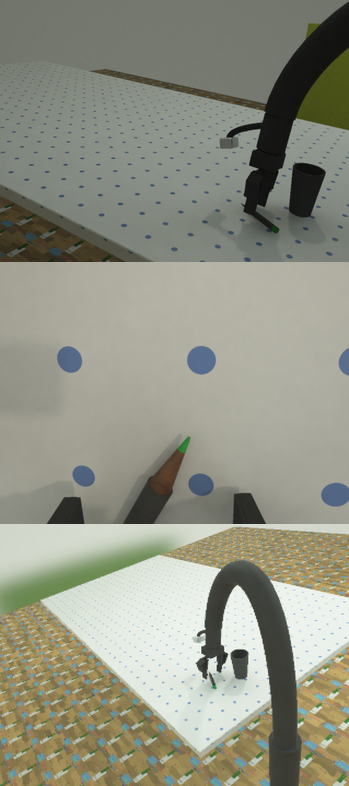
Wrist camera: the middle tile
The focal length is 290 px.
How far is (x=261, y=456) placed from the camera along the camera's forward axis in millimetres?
125

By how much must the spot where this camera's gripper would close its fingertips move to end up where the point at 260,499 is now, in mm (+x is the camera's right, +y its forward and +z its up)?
(46, 3, 6)

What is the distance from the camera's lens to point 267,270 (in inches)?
4.16

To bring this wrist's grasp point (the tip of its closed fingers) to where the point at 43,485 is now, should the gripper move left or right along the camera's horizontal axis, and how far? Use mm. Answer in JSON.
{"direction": "left", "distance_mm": 60}

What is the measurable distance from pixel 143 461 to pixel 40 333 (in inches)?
2.85

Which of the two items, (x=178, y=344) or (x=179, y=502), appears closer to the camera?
(x=178, y=344)

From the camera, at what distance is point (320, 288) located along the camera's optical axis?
0.104 meters

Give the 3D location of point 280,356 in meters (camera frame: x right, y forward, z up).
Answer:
(0.041, 0.113, 0.014)

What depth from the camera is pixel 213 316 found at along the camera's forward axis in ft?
0.371

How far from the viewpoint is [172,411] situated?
12.7 centimetres

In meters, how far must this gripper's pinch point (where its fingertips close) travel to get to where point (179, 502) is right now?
0.015

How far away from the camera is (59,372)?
13.0 centimetres

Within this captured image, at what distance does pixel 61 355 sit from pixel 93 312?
0.024m

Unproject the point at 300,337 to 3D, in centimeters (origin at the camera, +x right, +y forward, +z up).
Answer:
(4.7, 11.0, 2.1)

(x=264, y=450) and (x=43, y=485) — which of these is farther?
(x=43, y=485)

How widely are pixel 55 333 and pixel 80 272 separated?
28mm

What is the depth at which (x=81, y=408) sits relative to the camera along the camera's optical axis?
0.438ft

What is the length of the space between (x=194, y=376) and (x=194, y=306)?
1.09 inches

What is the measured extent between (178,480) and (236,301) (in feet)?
0.269

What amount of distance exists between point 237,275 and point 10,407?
117 mm

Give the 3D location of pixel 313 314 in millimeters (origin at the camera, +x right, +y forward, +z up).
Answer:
(51, 107, 29)

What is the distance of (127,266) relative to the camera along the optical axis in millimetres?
113

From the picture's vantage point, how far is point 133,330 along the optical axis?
0.392 feet
